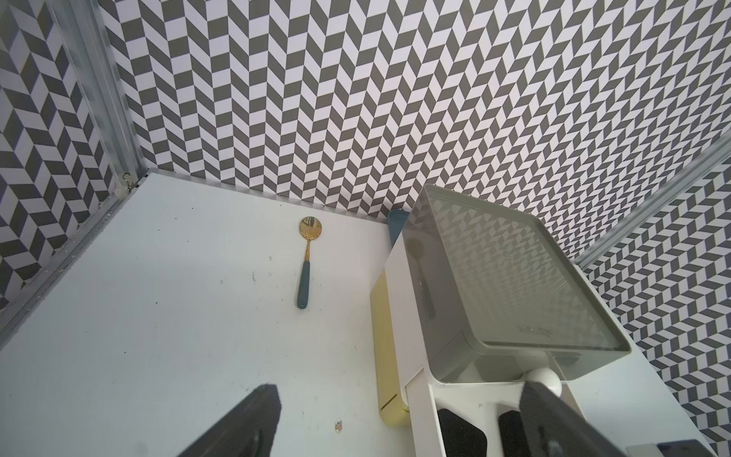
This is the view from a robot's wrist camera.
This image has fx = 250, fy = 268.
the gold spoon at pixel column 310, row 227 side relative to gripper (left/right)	left
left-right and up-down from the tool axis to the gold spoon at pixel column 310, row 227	left 5.8 inches and down 4.3 inches
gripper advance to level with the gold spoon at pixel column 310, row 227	15.4 inches
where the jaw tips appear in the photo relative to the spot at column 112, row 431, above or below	above
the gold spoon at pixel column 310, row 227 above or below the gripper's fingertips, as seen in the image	above
